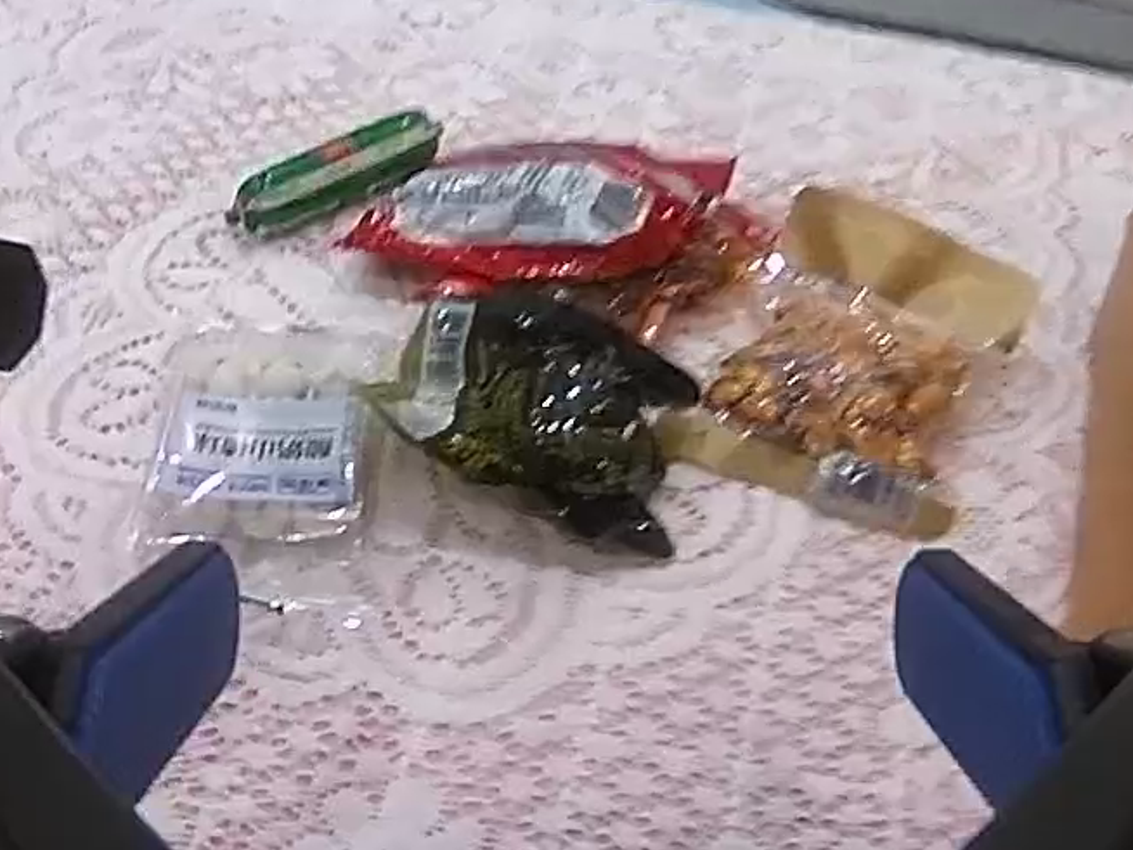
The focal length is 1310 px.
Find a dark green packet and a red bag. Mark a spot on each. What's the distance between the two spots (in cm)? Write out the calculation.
Dark green packet: at (518, 392), depth ≈ 36.4 cm
Red bag: at (548, 212), depth ≈ 41.5 cm
Difference across the image ≈ 5.3 cm
Depth difference = 41.5 - 36.4 = 5.1 cm
Straight-line distance = √(difference across the image² + depth difference²) = √(5.3² + 5.1²) = 7.4 cm
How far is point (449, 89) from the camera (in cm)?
54.8
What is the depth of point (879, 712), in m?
0.309
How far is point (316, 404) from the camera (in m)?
0.364
